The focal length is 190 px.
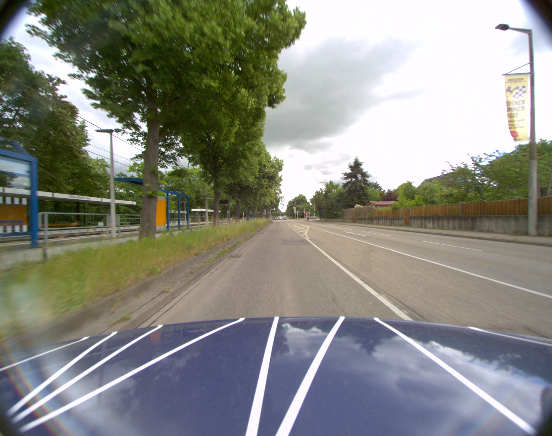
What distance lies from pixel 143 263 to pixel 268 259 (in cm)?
429

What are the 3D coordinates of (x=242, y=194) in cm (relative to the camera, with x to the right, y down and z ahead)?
(-371, -276, 2057)

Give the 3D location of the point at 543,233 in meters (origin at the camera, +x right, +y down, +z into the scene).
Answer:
(13.86, 0.68, 10.07)

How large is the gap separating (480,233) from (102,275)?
18.7 m

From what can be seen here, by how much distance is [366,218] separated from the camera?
101 feet

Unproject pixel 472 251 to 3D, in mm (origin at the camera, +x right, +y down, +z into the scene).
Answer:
(7901, 1284, 7820)

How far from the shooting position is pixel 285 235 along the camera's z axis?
1724cm

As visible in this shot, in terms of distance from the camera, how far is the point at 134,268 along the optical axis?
4.13m

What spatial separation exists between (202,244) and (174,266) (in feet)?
9.38

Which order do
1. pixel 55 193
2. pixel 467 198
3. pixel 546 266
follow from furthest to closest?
1. pixel 467 198
2. pixel 55 193
3. pixel 546 266

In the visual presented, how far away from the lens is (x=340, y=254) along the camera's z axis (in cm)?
816

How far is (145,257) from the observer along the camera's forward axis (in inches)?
195

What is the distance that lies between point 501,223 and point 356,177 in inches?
1132

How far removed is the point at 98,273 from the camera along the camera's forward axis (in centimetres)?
351

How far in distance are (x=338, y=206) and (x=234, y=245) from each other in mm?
36358

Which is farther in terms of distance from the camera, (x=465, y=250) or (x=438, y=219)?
(x=438, y=219)

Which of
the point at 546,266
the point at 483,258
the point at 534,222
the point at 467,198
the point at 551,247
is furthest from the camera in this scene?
the point at 467,198

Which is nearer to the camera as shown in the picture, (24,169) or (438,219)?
(24,169)

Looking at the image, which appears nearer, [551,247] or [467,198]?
[551,247]

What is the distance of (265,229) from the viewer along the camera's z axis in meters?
26.4

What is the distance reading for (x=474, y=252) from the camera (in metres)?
7.60

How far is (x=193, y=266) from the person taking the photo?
5.80 meters

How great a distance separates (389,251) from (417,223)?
46.1 feet
